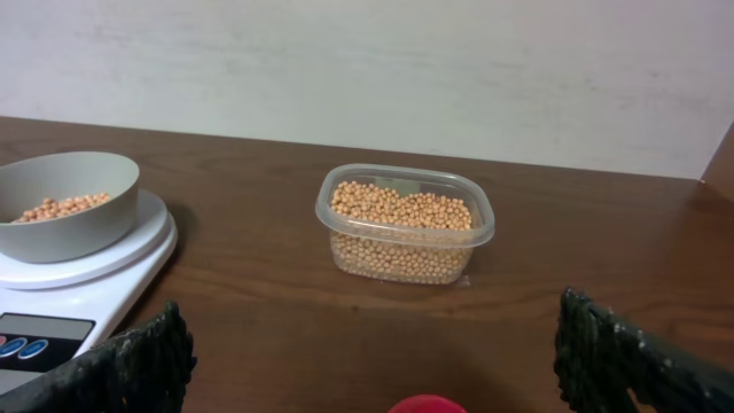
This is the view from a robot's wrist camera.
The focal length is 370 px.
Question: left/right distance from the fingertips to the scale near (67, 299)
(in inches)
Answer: left by 8.7

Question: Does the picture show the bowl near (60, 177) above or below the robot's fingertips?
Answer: above

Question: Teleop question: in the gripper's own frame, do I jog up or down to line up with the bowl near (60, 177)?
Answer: down

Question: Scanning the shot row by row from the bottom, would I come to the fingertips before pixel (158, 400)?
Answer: no

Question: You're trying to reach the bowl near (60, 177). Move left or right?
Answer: left

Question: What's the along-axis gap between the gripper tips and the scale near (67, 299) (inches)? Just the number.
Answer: 5.8

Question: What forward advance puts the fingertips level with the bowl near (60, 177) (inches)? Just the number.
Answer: 9.5

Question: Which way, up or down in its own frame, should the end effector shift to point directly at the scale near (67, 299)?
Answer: down

